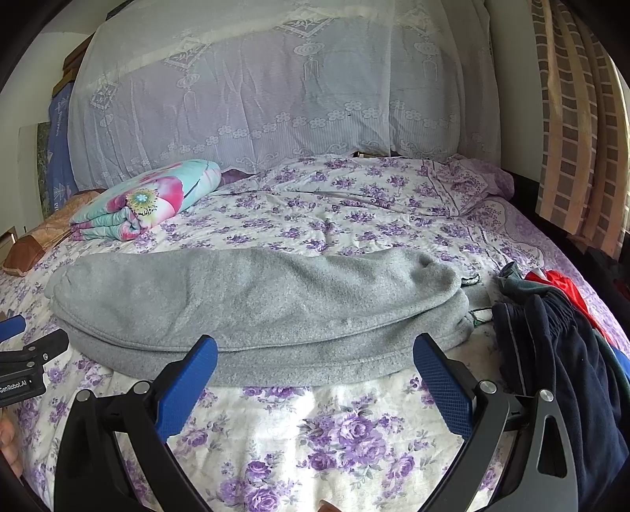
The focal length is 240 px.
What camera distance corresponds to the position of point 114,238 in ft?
1.548

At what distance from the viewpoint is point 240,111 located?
674 mm

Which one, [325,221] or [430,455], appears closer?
[430,455]

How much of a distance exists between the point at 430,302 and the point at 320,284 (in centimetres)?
13.1

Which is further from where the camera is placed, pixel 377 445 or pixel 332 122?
pixel 332 122

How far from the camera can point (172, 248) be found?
441mm

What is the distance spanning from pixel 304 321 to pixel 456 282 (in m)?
0.186

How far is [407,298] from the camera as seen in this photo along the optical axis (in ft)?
0.910

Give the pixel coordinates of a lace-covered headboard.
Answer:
[256,86]

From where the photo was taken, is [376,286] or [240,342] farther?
[376,286]

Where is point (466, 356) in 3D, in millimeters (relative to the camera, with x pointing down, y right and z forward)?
(93, 158, 208)

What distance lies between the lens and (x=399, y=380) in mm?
198

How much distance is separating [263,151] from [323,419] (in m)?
0.802

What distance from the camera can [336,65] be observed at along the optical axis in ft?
1.809

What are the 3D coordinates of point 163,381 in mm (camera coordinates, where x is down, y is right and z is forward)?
(40, -53, 66)

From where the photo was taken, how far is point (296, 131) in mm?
684

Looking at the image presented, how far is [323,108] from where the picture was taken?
2.053ft

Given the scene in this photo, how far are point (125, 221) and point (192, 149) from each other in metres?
0.436
